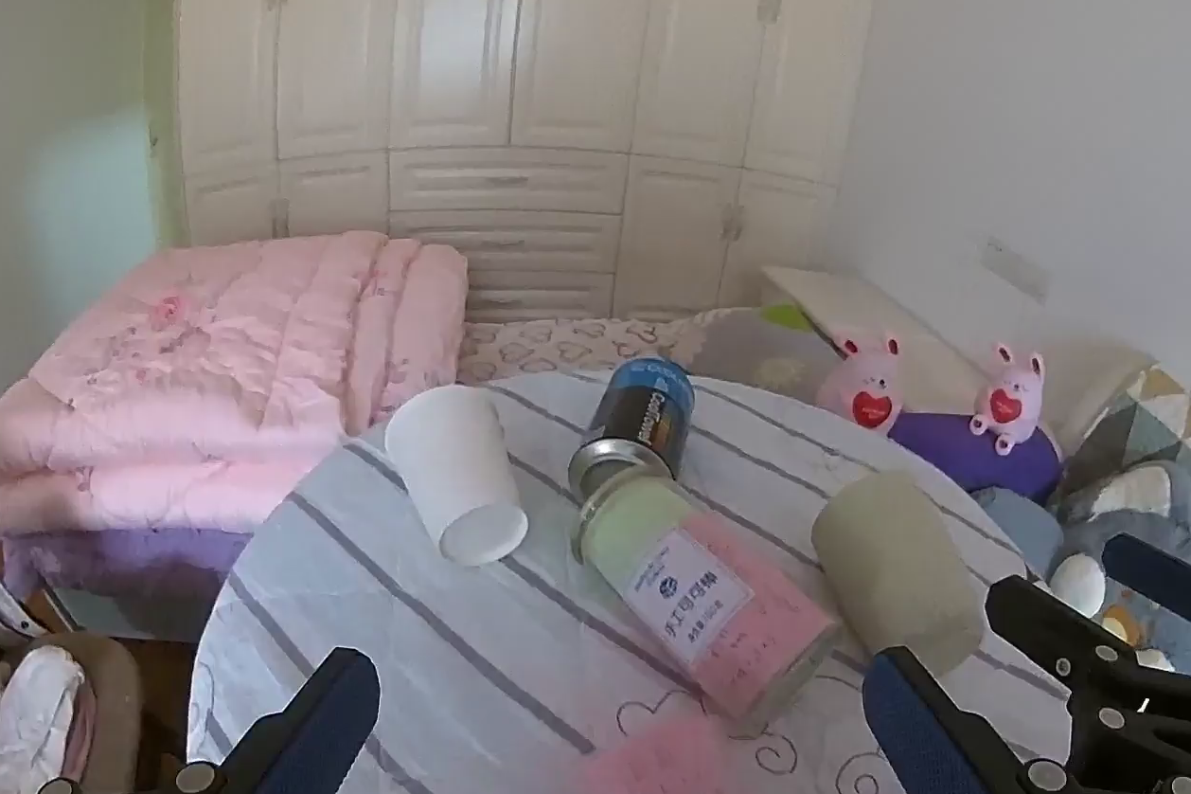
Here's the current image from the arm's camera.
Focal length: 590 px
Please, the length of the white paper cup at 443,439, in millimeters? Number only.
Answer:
104
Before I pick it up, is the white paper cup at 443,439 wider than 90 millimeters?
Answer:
no
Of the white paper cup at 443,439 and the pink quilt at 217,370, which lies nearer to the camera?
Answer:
white paper cup
